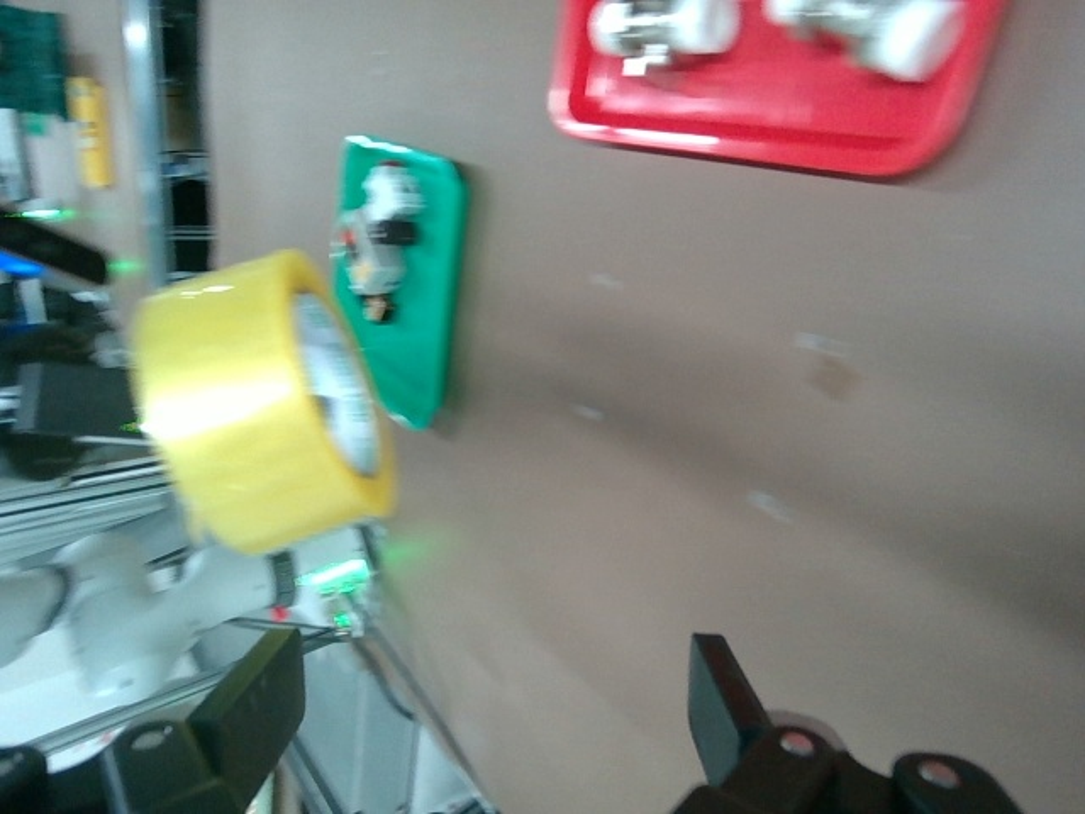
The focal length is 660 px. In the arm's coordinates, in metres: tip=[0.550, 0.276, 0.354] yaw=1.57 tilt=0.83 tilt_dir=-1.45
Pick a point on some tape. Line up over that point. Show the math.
Tape: at (261, 419)
Spot straight below the gripper: (951, 421)
Offset right in the image ≈ -0.076 m
Offset up in the image ≈ 0.051 m
Image right, in the arm's axes = (cos(yaw), sin(yaw)) = (cos(1.57), sin(1.57)) = (0.001, 1.000)
Image up, in the arm's axes = (-sin(yaw), cos(yaw)) = (-1.000, 0.001)
Move = offset right × image right + offset up × image up = -0.076 × (0.001, 1.000) + 0.051 × (-1.000, 0.001) = (-0.051, -0.076) m
Goal = tip + move = (0.550, 0.276) + (-0.051, -0.076) = (0.499, 0.200) m
Length of the move = √((-0.051)² + (-0.076)²) = 0.092 m
Already lined up (within 0.02 m)? 0.092 ≥ 0.02, so no
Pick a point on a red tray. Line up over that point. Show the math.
Red tray: at (782, 100)
Spot straight below the gripper: (951, 421)
Offset right in the image ≈ -0.124 m
Offset up in the image ≈ 0.209 m
Image right, in the arm's axes = (cos(yaw), sin(yaw)) = (cos(1.57), sin(1.57)) = (0.001, 1.000)
Image up, in the arm's axes = (-sin(yaw), cos(yaw)) = (-1.000, 0.001)
Move = offset right × image right + offset up × image up = -0.124 × (0.001, 1.000) + 0.209 × (-1.000, 0.001) = (-0.209, -0.124) m
Goal = tip + move = (0.550, 0.276) + (-0.209, -0.124) = (0.341, 0.152) m
Length of the move = √((-0.209)² + (-0.124)²) = 0.243 m
Already lined up (within 0.02 m)? 0.243 ≥ 0.02, so no
